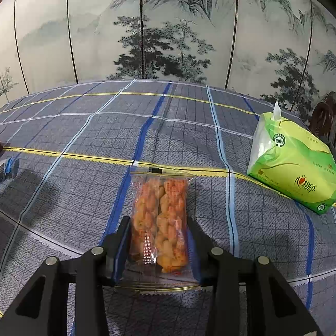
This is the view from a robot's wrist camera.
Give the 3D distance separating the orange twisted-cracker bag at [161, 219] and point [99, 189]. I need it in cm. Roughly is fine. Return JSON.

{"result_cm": 8}

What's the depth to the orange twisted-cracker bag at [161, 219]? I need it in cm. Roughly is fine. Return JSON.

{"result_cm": 10}

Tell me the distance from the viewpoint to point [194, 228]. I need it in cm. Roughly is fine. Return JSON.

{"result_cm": 9}

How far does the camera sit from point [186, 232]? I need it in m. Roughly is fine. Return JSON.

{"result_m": 0.10}

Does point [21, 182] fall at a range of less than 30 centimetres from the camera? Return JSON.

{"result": true}

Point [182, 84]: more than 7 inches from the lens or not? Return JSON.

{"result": true}

